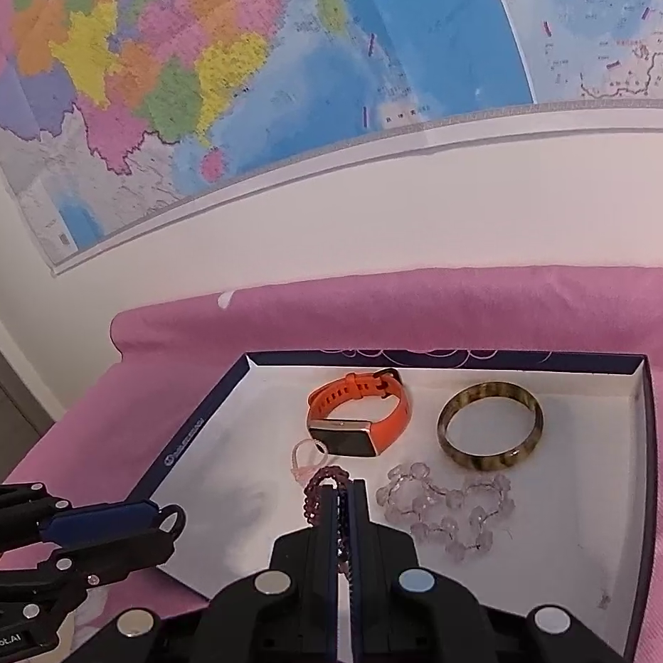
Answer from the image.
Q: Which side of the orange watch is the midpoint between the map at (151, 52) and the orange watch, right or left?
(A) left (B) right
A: A
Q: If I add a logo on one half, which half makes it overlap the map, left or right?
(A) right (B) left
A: B
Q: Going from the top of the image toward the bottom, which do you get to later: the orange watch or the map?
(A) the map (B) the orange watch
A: B
